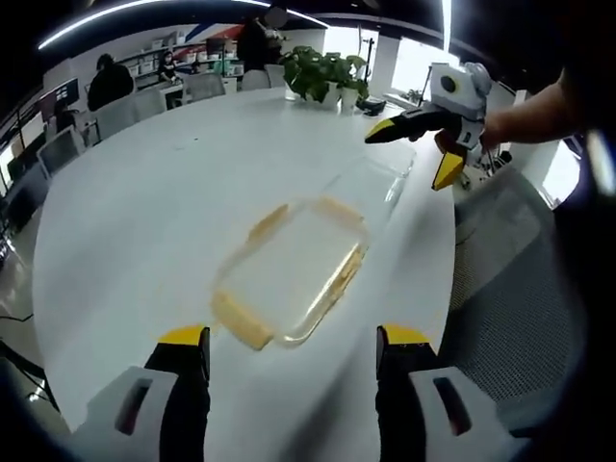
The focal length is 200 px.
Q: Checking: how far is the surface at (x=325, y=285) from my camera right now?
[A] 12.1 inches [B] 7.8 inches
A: [B]
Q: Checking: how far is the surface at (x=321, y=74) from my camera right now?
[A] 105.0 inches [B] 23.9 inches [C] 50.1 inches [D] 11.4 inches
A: [B]
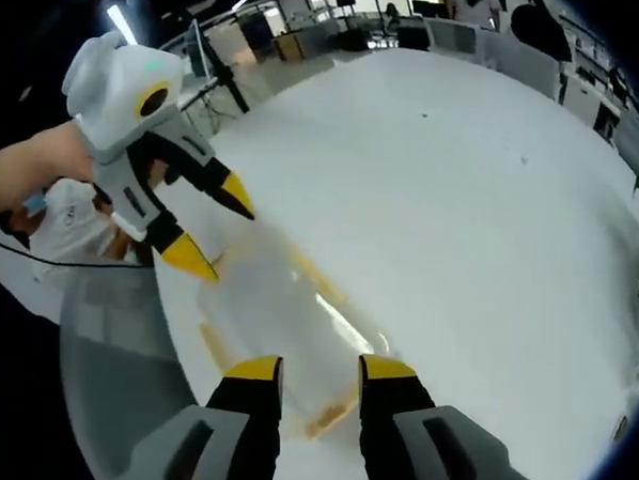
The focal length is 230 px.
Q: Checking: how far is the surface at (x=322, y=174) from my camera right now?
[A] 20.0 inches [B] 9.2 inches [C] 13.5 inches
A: [C]
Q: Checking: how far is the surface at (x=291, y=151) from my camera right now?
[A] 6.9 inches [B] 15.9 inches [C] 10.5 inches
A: [B]
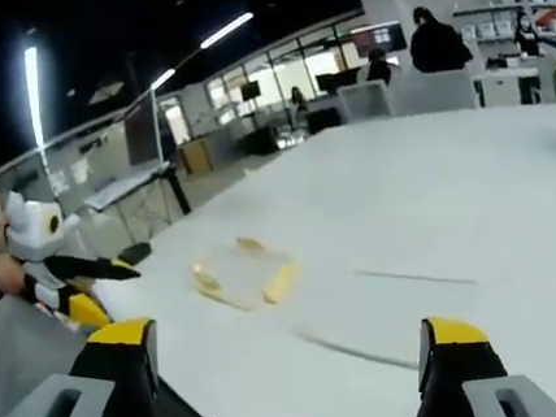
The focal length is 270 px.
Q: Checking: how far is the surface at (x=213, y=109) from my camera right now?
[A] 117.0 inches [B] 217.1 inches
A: [B]
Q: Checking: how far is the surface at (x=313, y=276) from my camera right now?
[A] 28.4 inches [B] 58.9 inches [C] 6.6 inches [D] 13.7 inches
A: [D]
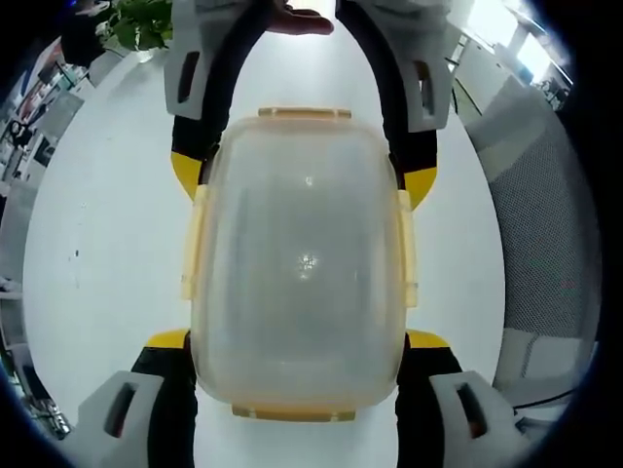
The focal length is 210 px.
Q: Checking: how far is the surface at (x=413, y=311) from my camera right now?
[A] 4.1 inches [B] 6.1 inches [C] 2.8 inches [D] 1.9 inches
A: [B]
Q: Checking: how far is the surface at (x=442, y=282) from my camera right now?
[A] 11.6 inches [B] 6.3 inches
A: [B]
